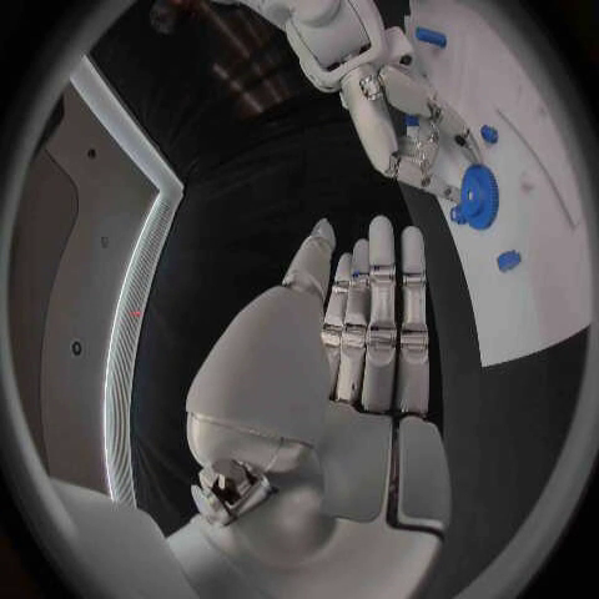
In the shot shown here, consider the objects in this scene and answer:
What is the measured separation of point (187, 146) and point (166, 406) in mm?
2087

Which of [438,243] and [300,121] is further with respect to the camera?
[300,121]

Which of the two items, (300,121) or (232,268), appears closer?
(232,268)

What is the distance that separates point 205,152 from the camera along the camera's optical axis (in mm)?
1521

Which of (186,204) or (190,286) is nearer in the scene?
(190,286)

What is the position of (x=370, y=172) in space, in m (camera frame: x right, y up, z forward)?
(0.422, 0.625, 0.912)

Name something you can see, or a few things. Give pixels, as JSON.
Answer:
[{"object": "blue gear", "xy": [478, 194]}]

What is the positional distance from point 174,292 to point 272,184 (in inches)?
37.62

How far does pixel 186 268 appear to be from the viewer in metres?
1.098

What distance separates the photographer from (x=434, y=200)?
22.0 centimetres

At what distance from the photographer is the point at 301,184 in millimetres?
1020

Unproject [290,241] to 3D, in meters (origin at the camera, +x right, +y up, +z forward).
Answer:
(-0.061, 0.244, 0.891)

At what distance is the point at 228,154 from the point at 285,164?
0.822m

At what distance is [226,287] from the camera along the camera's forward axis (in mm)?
926

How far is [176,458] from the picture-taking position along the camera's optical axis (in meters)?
0.671

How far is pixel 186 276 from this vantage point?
3.513ft

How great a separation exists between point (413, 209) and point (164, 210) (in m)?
2.049

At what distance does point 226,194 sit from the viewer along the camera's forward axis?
49.57 inches
